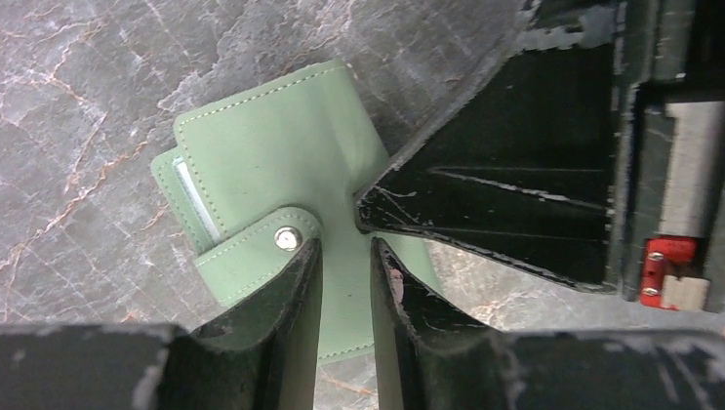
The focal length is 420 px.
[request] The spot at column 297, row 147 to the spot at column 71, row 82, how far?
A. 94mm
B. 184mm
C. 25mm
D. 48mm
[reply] A. 94mm
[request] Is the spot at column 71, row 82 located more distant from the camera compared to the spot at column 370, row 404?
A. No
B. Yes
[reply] A. No
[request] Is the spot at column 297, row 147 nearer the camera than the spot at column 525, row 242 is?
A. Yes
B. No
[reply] B. No
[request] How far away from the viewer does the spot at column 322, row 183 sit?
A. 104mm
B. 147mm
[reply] B. 147mm
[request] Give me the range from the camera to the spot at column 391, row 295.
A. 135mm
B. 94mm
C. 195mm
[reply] B. 94mm
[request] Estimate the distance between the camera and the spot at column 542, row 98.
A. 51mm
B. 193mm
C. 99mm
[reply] C. 99mm
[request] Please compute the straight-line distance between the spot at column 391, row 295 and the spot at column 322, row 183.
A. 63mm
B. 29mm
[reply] A. 63mm
